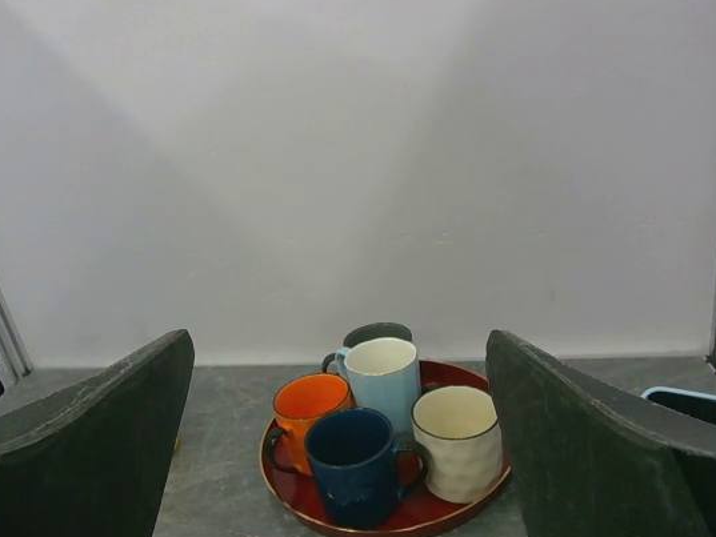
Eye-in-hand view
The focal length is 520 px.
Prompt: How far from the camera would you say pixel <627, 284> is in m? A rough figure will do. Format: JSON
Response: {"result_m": 0.73}

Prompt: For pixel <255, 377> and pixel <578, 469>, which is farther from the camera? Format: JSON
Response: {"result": "pixel <255, 377>"}

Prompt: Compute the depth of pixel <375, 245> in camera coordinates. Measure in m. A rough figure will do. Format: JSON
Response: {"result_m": 0.78}

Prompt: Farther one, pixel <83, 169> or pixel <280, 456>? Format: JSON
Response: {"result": "pixel <83, 169>"}

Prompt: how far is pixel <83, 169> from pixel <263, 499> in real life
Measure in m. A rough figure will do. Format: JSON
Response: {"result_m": 0.59}

